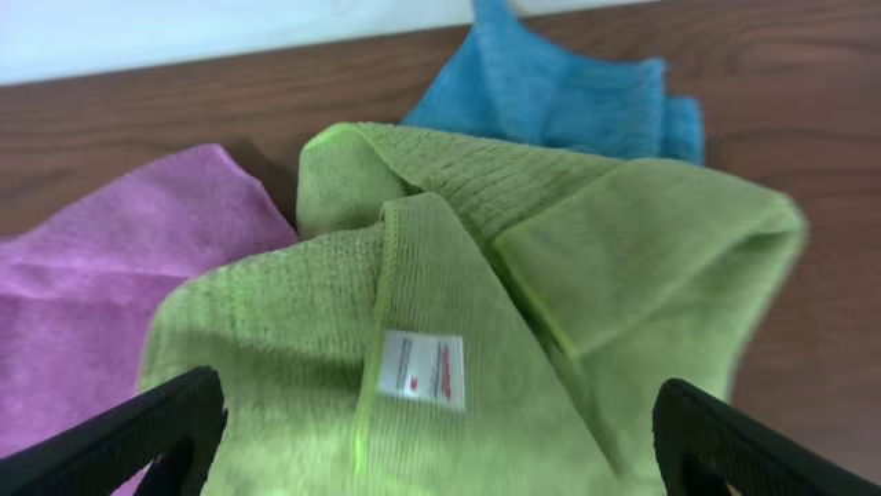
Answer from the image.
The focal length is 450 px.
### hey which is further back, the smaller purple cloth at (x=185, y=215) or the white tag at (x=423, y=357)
The smaller purple cloth

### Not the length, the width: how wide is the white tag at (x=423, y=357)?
About 0.027m

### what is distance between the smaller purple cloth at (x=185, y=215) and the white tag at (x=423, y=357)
About 0.135m

